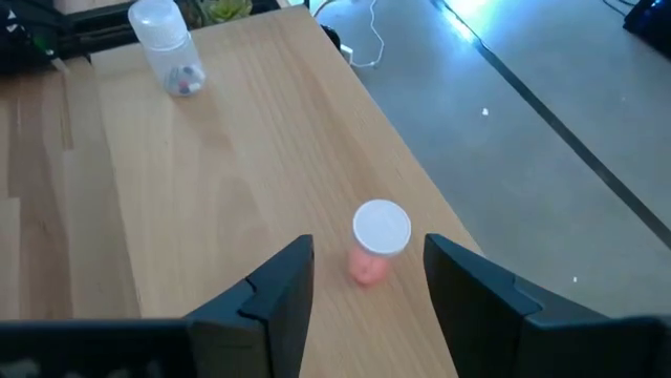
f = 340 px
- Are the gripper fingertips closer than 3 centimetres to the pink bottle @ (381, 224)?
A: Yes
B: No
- B
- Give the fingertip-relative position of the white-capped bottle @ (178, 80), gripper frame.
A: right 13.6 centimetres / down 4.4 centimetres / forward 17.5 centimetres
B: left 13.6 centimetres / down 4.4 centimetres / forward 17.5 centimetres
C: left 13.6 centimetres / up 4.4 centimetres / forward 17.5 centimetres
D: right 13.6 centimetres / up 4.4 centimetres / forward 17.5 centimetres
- C
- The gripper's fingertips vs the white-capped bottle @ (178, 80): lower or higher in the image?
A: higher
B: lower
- B
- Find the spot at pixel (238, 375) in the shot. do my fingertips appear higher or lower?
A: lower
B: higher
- B
